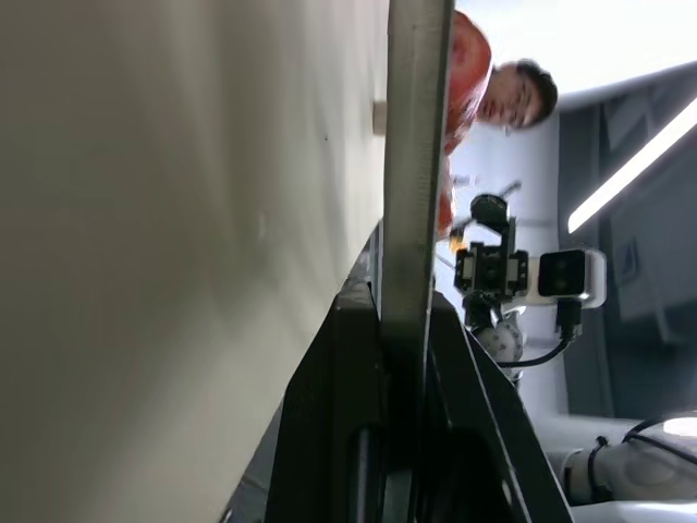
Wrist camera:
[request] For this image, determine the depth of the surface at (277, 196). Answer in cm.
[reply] 14.3 cm from the camera.
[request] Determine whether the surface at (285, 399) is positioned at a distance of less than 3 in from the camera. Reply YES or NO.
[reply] YES.
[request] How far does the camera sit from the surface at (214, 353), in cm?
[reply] Approximately 11.1 cm.
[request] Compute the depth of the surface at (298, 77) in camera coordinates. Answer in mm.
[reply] Roughly 156 mm.
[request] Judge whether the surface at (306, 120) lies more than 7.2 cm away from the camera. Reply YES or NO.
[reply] YES.
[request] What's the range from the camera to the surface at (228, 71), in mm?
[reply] I'd say 109 mm.
